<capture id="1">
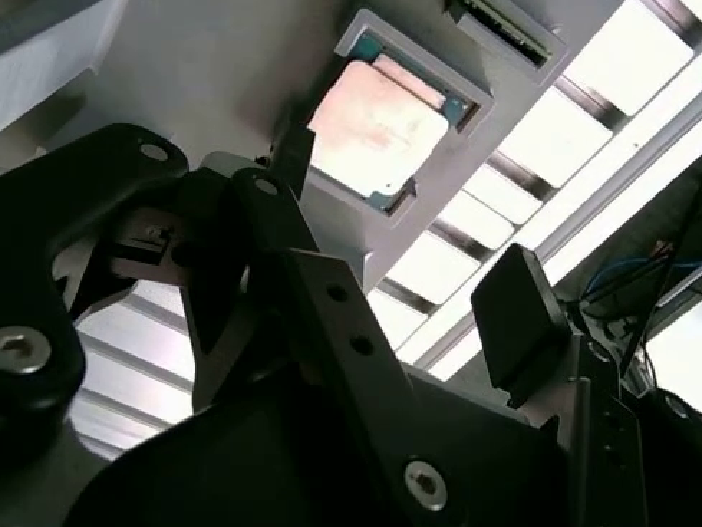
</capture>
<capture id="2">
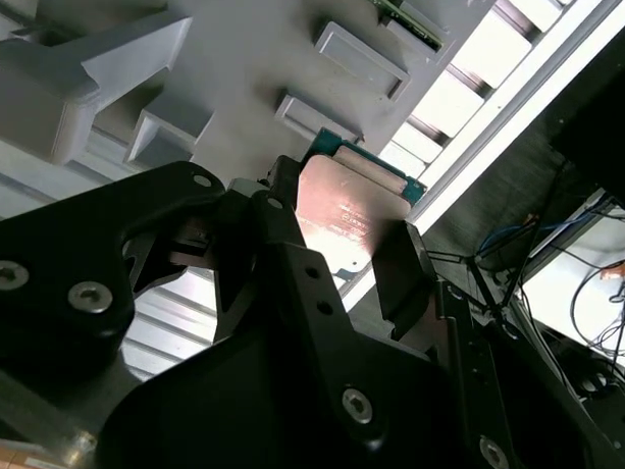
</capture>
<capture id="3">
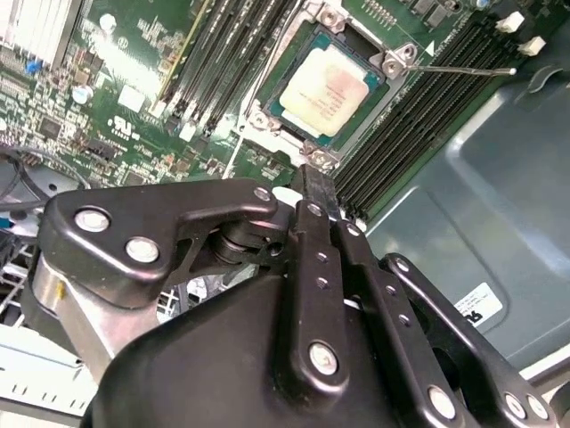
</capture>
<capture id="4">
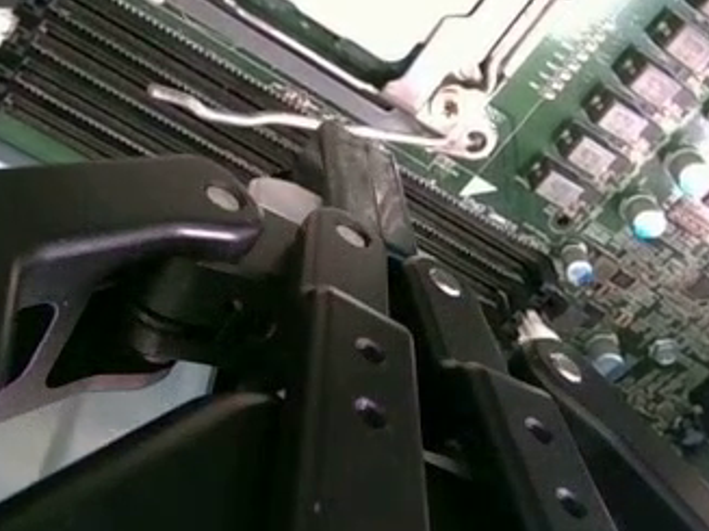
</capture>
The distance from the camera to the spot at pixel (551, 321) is 21.6 cm.
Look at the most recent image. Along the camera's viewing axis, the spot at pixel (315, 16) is 17.7 cm out.
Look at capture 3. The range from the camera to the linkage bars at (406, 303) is 9.3 cm.
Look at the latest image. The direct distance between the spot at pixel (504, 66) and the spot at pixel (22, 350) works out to 12.9 cm.
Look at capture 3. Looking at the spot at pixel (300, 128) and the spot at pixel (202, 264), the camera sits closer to the spot at pixel (202, 264).
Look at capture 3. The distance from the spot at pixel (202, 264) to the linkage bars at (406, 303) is 5.8 cm.
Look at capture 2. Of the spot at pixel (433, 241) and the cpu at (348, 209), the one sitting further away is the spot at pixel (433, 241).
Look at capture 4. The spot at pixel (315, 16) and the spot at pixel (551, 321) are 9.4 cm apart.
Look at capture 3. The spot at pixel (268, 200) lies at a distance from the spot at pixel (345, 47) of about 13.0 cm.
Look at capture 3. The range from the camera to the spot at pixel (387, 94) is 21.7 cm.
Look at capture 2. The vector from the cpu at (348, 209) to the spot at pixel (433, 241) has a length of 126.9 cm.
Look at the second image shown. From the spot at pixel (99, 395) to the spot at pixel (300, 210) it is 9.4 cm.
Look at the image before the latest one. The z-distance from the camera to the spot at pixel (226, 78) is 20.7 cm.
